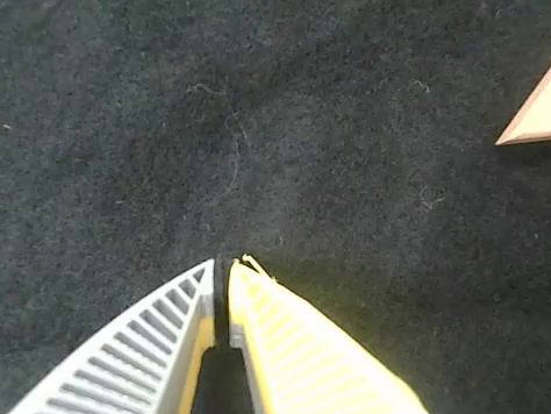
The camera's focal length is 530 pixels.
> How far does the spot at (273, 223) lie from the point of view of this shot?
Roughly 13cm from the viewpoint.
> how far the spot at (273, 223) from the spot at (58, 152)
Around 6cm.
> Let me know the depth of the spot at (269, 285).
The depth is 11cm.
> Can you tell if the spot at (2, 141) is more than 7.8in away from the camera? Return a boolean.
false
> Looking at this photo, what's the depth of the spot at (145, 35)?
The depth is 13cm.
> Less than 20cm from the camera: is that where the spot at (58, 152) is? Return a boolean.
true
